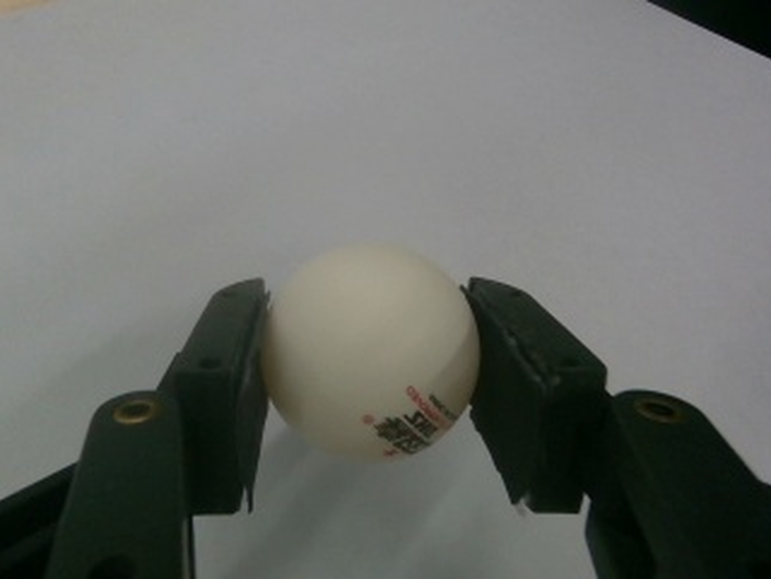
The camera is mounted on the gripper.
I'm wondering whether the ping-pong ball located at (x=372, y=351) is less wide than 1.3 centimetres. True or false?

False.

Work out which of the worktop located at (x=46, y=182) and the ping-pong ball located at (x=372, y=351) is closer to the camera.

The ping-pong ball.

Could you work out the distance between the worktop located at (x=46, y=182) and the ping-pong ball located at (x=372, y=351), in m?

0.150 metres.

